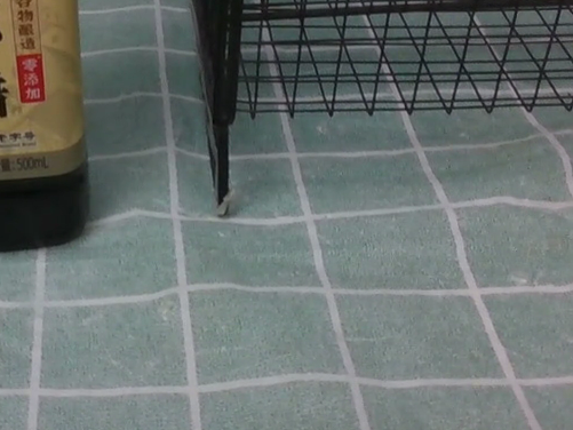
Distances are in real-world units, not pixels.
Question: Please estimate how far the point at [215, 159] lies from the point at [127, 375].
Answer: Close to 10 centimeters.

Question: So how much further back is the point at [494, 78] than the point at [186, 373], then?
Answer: The point at [494, 78] is 15 centimeters farther back.

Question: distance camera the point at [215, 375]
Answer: About 32 centimeters.

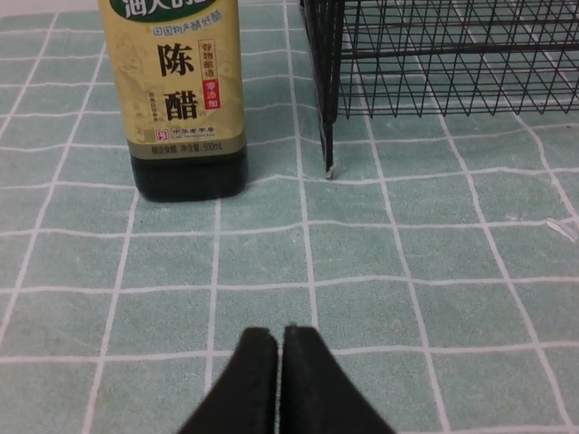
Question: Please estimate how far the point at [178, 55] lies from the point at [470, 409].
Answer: Close to 20 centimeters.

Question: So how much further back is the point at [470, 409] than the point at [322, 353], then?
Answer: The point at [470, 409] is 16 centimeters farther back.

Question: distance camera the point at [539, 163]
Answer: About 40 centimeters.

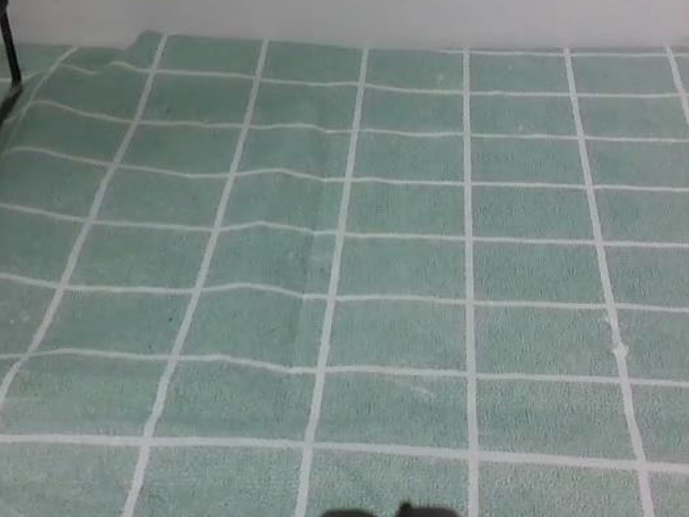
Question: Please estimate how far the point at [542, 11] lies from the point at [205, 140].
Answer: Close to 17 centimeters.

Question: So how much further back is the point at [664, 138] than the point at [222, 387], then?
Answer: The point at [664, 138] is 12 centimeters farther back.

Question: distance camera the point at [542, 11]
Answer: About 56 centimeters.

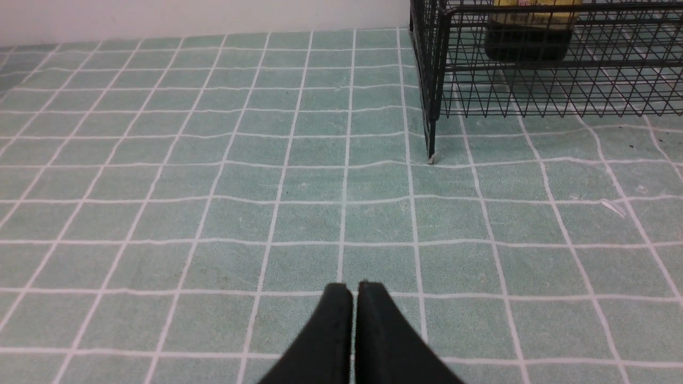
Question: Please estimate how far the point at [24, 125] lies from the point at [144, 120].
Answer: Close to 10 centimeters.

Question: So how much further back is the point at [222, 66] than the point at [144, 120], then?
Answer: The point at [222, 66] is 8 centimeters farther back.

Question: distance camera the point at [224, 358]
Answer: About 25 centimeters.

